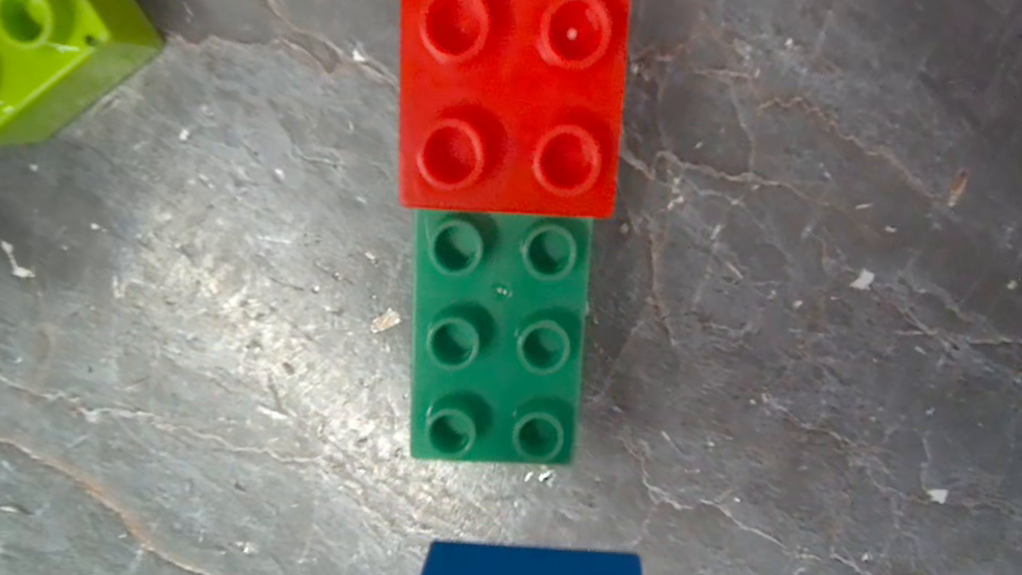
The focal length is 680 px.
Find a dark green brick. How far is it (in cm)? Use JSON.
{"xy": [501, 265], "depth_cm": 11.7}
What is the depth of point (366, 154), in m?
0.134
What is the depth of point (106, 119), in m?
0.131
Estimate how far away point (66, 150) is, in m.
0.133
